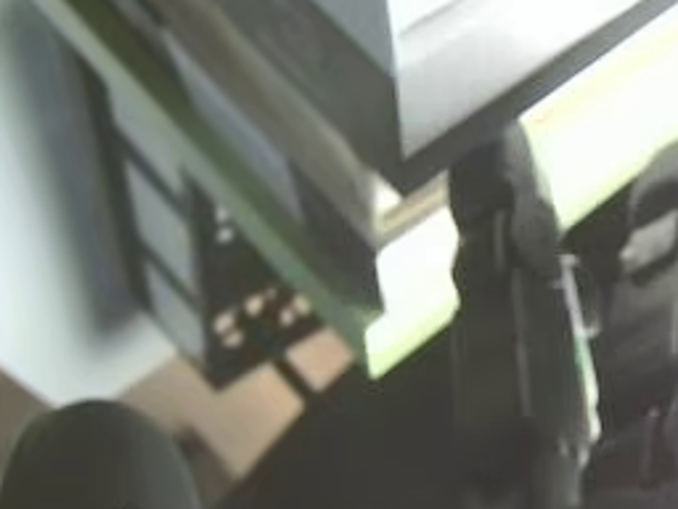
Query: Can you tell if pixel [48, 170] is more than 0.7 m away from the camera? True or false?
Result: false
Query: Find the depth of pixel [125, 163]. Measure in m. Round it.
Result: 0.47
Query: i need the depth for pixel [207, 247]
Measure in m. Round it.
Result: 0.46
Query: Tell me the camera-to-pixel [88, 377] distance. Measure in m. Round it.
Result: 0.63
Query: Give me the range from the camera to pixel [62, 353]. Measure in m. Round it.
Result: 0.60
